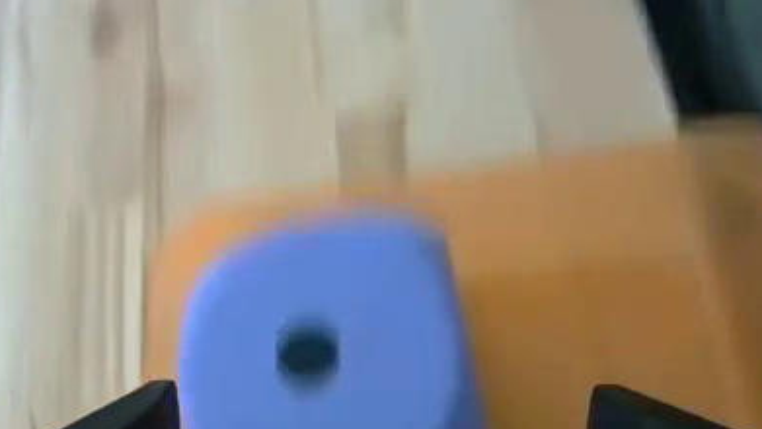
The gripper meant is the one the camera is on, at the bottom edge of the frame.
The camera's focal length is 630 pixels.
Input: I want to know the distance between the gripper fingertips and the purple die.
Output: 55 mm
